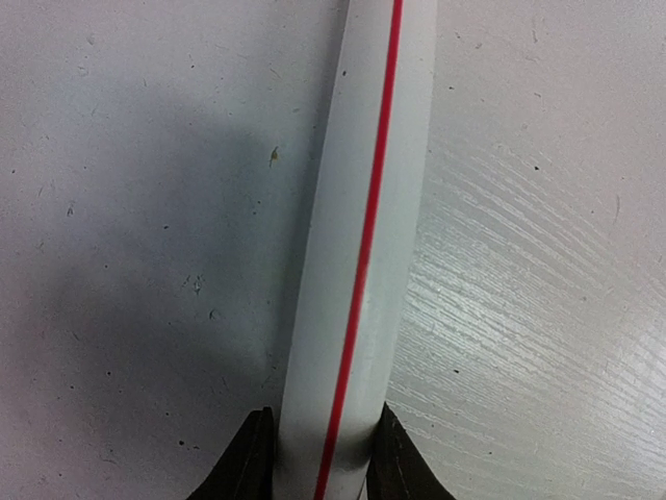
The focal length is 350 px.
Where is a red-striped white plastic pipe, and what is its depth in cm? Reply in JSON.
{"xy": [370, 171], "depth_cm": 8.8}
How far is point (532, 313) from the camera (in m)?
0.09
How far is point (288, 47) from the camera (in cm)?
9.7
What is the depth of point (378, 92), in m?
0.09
